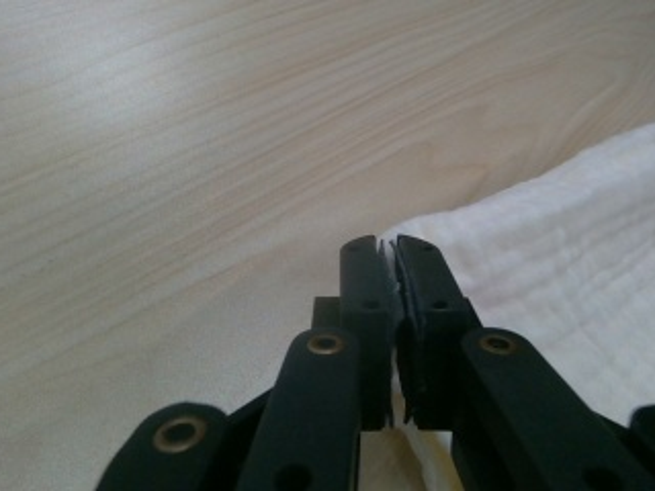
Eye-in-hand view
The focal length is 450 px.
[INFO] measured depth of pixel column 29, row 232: 132 mm
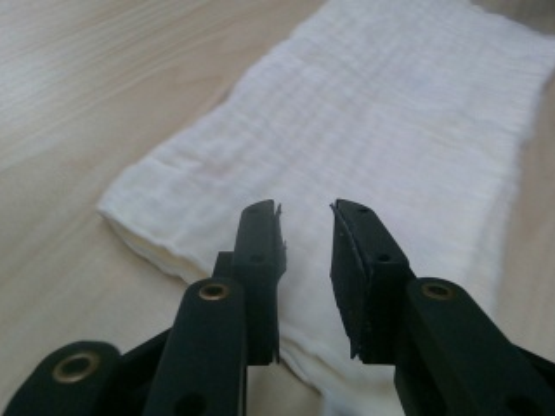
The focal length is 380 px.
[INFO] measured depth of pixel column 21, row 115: 167 mm
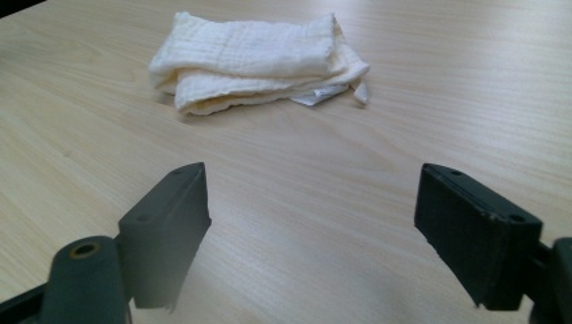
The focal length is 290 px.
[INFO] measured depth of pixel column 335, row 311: 120 mm
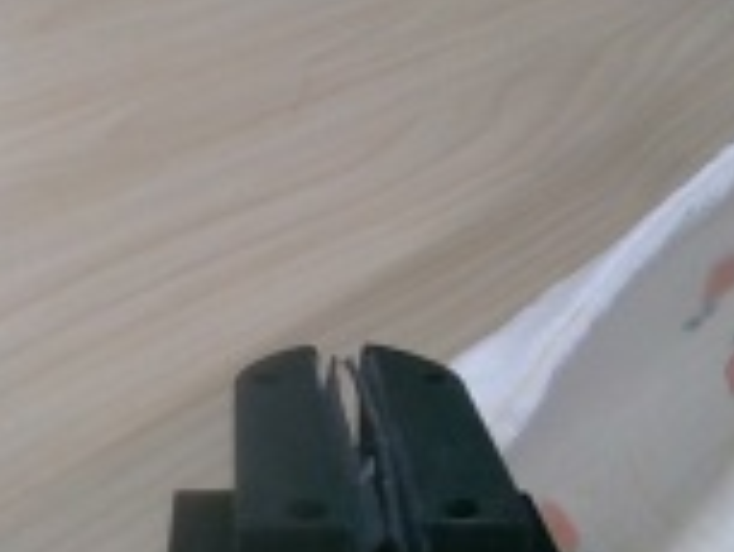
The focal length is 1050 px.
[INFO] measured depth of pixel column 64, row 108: 342 mm
